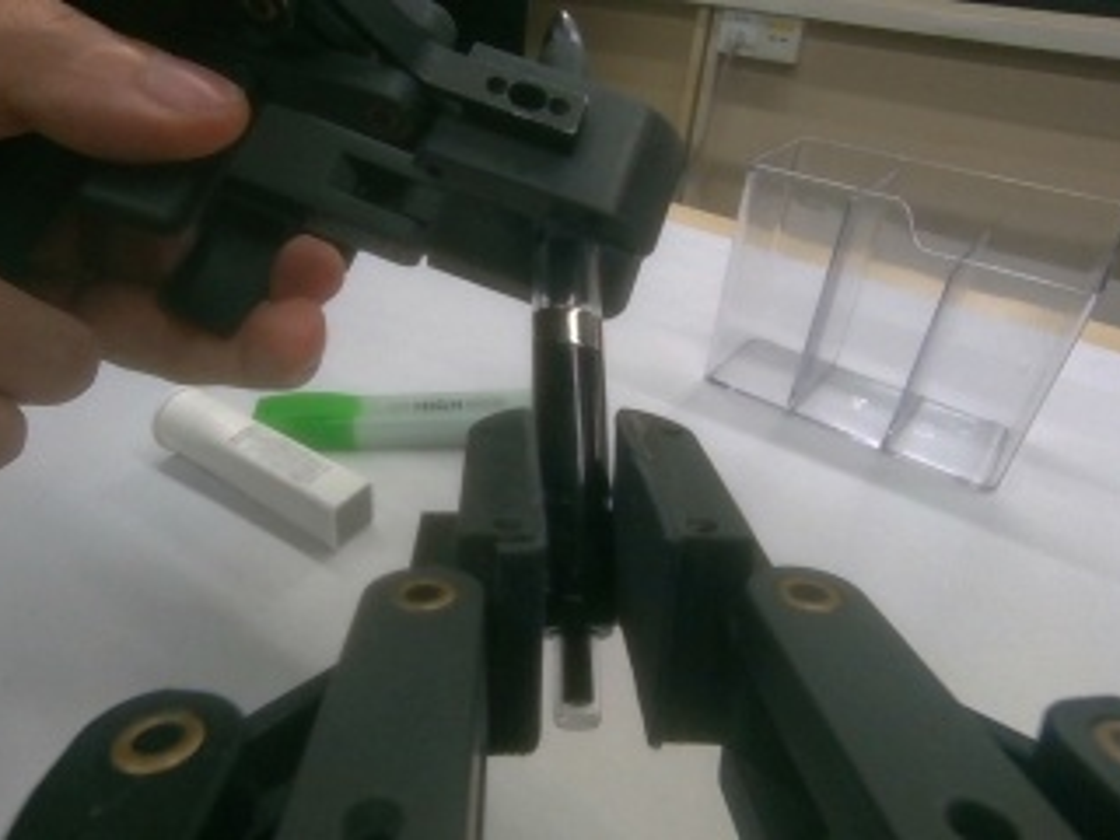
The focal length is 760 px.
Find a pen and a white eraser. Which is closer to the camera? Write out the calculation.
Pen: at (334, 421), depth ~ 29.7 cm
White eraser: at (302, 488), depth ~ 25.0 cm
Depths: 25.0 < 29.7
Answer: white eraser
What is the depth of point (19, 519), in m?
0.26
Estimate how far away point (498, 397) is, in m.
0.31
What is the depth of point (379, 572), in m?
0.25
